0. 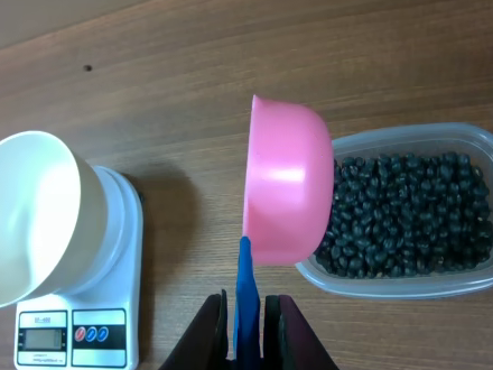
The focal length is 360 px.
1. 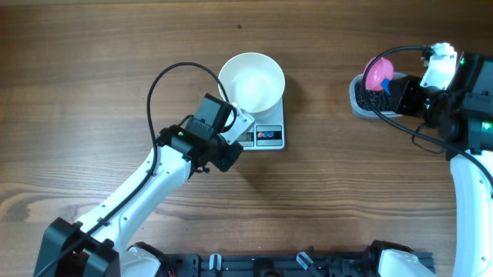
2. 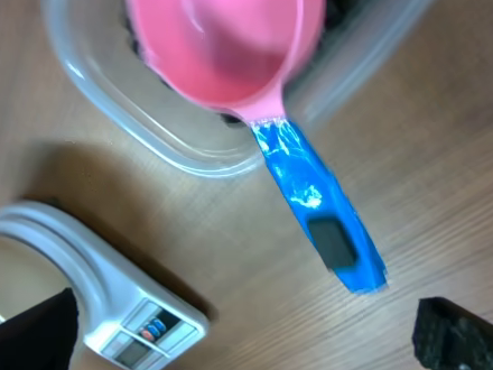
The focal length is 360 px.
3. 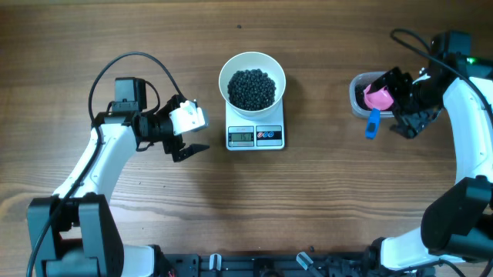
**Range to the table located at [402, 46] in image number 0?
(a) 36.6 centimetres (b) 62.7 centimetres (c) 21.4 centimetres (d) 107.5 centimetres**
a

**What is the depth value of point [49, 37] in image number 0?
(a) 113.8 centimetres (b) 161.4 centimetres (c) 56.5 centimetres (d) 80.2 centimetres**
c

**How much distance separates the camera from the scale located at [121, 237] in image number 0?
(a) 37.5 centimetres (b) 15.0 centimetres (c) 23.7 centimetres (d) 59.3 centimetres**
a

